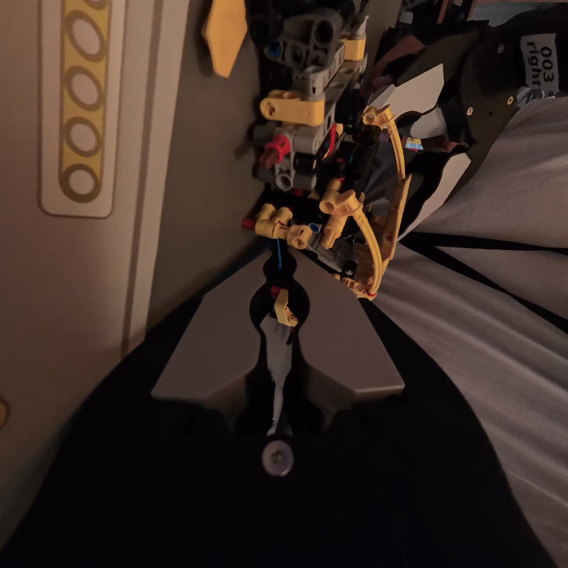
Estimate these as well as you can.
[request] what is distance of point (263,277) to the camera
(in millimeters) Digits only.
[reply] 107
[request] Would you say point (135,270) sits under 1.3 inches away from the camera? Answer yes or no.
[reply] no
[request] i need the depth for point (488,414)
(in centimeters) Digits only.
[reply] 27.6
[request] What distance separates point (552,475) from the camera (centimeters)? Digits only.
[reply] 25.2
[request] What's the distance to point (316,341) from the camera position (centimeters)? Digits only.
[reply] 8.0
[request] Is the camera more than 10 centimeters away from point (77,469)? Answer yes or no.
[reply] no
